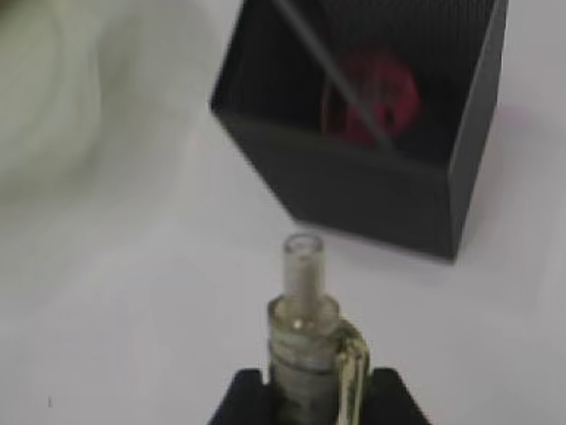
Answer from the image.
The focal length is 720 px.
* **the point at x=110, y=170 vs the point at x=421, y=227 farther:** The point at x=110, y=170
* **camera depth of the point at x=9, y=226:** 341 millimeters
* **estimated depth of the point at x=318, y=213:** 280 millimeters
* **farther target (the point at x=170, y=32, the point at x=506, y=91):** The point at x=170, y=32
